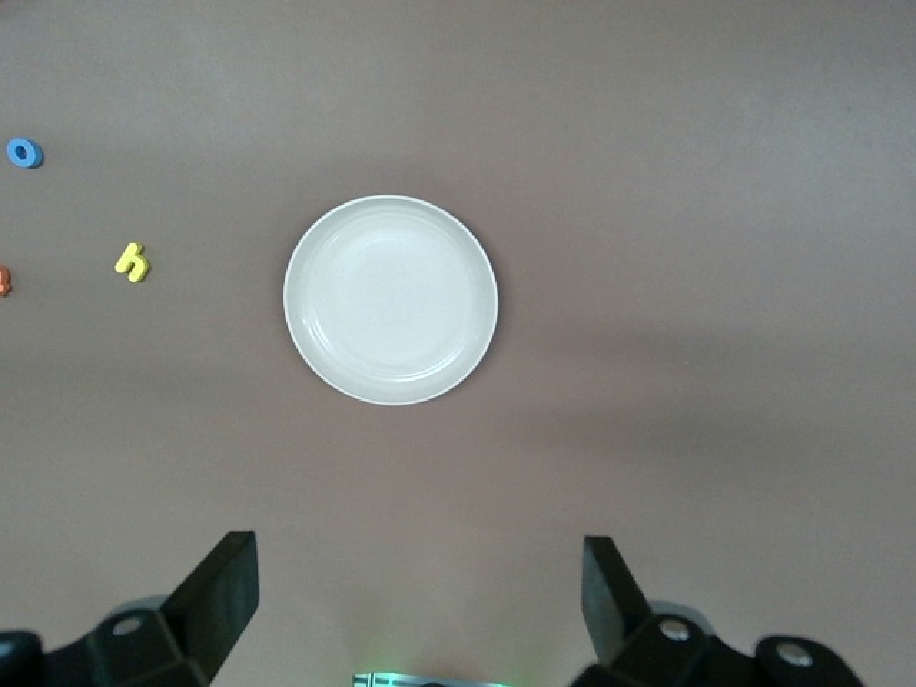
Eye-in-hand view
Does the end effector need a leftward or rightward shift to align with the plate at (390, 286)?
left
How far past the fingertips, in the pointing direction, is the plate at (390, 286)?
about 378 mm
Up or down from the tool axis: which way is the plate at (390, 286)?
up
